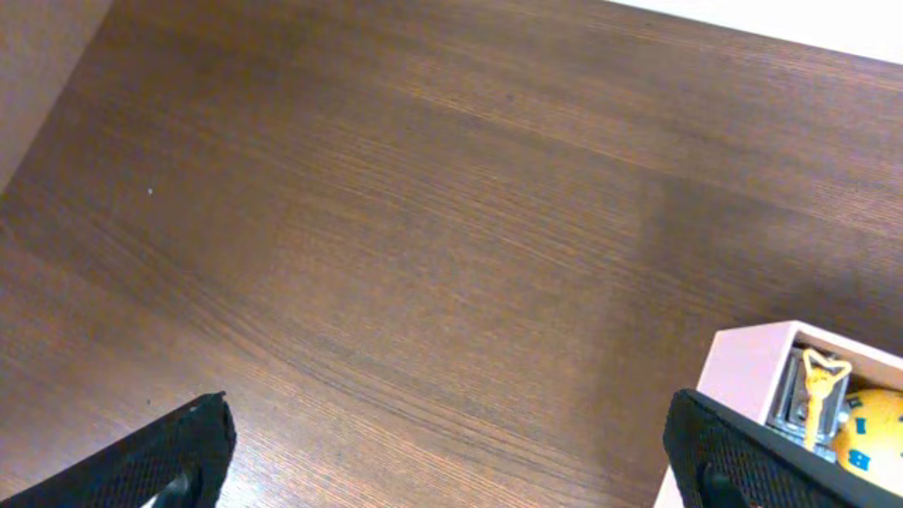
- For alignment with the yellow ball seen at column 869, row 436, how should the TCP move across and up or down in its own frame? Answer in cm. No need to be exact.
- 25 centimetres to the right, 14 centimetres down
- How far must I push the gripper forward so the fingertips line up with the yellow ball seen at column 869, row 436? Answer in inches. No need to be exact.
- approximately 5 inches
